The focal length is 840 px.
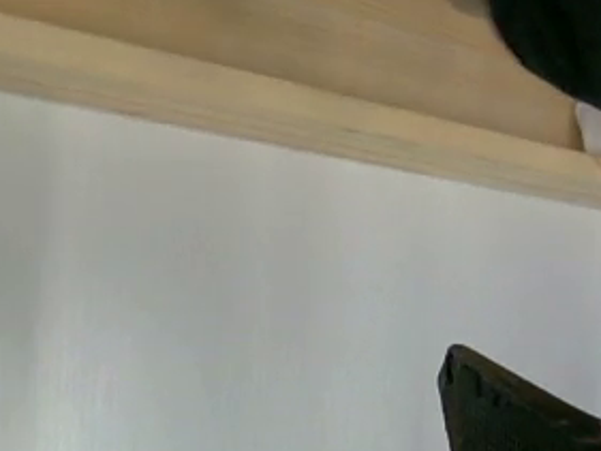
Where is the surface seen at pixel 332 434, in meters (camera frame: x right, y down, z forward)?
(0.016, 0.108, 0.433)

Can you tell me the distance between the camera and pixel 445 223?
492 mm

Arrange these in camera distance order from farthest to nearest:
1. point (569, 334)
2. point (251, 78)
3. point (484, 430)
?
point (569, 334)
point (251, 78)
point (484, 430)

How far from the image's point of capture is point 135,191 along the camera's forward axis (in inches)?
14.83

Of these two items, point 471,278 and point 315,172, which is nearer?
point 315,172

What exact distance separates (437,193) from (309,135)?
11.5cm

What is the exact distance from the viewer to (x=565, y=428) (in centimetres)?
10.9

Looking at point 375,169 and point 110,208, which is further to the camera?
point 375,169

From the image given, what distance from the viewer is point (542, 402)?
0.389 feet

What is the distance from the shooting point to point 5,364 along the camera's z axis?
0.334 metres

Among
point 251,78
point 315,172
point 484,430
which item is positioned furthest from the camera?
point 315,172

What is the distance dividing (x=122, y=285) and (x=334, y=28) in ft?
0.589

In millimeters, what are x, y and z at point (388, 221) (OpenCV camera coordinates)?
(46, -2, 465)

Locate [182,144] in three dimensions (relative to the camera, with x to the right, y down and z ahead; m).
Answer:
(-0.056, -0.038, 0.393)

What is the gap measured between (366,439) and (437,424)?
51 millimetres

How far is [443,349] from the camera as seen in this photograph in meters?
0.484

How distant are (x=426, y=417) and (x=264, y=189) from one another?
0.531ft

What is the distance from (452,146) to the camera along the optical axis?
426mm

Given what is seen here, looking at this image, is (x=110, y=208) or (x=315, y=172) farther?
(x=315, y=172)

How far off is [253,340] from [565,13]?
22.4 centimetres

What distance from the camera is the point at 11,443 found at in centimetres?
33.4

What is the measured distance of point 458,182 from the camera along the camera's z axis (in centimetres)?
50.0

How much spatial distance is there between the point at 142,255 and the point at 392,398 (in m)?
0.167
